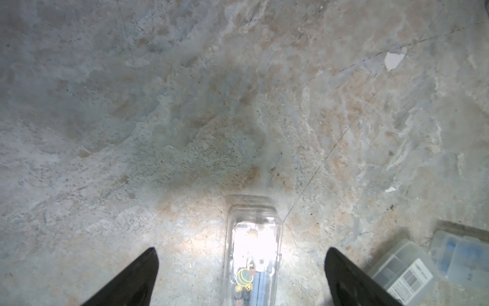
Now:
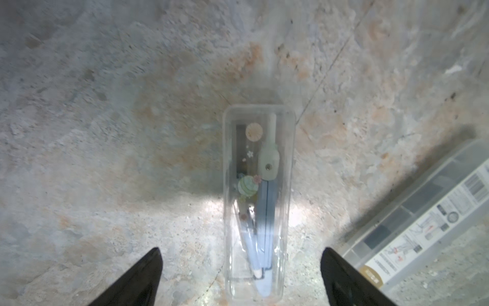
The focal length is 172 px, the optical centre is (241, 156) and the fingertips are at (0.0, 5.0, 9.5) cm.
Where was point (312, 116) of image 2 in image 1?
[295, 217]
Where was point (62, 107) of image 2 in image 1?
[96, 202]
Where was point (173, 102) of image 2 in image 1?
[189, 202]
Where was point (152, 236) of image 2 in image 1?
out of view
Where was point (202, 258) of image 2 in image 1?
out of view
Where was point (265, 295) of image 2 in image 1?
out of view
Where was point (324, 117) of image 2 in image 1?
[303, 218]
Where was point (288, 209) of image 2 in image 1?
[275, 294]
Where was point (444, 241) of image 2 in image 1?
out of view
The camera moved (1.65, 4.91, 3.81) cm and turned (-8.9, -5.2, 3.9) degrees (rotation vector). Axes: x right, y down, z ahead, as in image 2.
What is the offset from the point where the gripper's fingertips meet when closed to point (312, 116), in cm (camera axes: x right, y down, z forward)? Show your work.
In image 1: (295, 217)
Lens distortion: small, but non-square pixels can throw off triangulation
Estimated depth ≈ 11.7 cm
Right of the camera = (x - centre x) · depth / focal length = (312 - 241) · 11.7 / 172 = 4.8 cm
Down from the camera = (y - centre y) · depth / focal length = (116 - 156) · 11.7 / 172 = -2.7 cm
From the fingertips = (right, down, depth) - fingertips = (4.8, -2.7, 11.7) - (0.0, 5.0, 9.5) = (4.8, -7.7, 2.2) cm
Between the fingers? no
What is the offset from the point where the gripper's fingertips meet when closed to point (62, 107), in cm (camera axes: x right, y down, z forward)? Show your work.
In image 1: (96, 202)
Lens distortion: small
With the camera's turn undone = (96, 202) rotated by (8.9, 5.2, -3.9) degrees = (127, 180)
Disparity in y = 180 - 107 = 73 px
Pixels from centre = 180 - 156 = 24 px
Depth = (focal length · move down - pixels from centre · move ahead) / disparity = (172 · 4.91 - 24 · 3.81) / 73 = (844.52 - 91.44) / 73 = 753.08 / 73 = 10.3 cm
Right of the camera ≈ -10.7 cm
Down from the camera ≈ -2.7 cm
From the fingertips = (right, down, depth) - fingertips = (-10.7, -2.7, 10.3) - (0.0, 5.0, 9.5) = (-10.7, -7.7, 0.8) cm
Between the fingers? no
